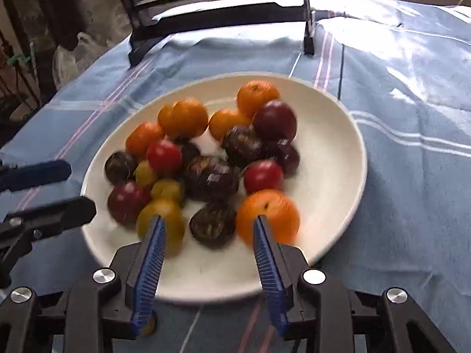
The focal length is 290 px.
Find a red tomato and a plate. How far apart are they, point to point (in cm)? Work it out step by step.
Red tomato: at (163, 154), depth ≈ 23.5 cm
Plate: at (327, 185), depth ≈ 21.1 cm
Offset across the image ≈ 13.5 cm
Depth offset = 23.5 − 21.1 = 2.4 cm
Distance = √(offset across the image² + depth offset²) = √(13.5² + 2.4²) = 13.7 cm
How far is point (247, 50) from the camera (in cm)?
46.2
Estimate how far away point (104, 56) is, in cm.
60.0
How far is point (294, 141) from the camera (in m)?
0.262
